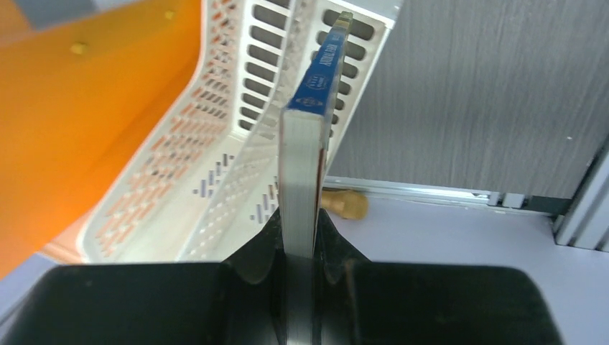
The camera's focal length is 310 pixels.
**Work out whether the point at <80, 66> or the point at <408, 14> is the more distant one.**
point at <408, 14>

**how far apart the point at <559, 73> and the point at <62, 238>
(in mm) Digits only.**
519

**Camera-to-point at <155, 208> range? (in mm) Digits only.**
346

